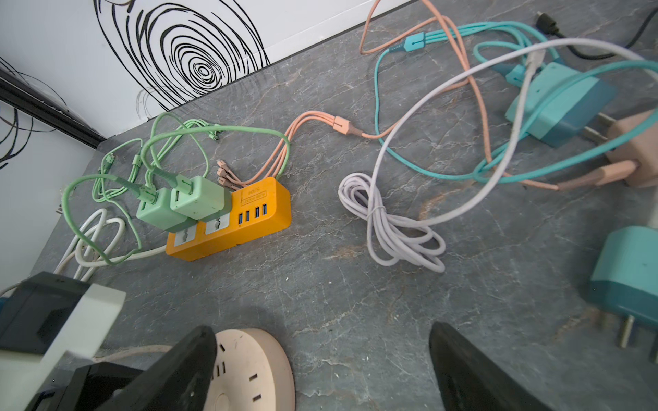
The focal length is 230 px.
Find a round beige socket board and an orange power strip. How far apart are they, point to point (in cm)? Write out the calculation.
Round beige socket board: at (252, 383), depth: about 17.4 cm
Orange power strip: at (259, 216), depth: about 23.9 cm
Offset in the image plane: about 11.6 cm
Depth offset = 23.9 - 17.4 = 6.5 cm
Total distance = sqrt(offset in the image plane^2 + depth offset^2) = sqrt(11.6^2 + 6.5^2) = 13.3 cm
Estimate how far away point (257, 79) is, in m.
0.407
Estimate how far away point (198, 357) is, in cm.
8.2
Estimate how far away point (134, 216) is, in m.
0.397
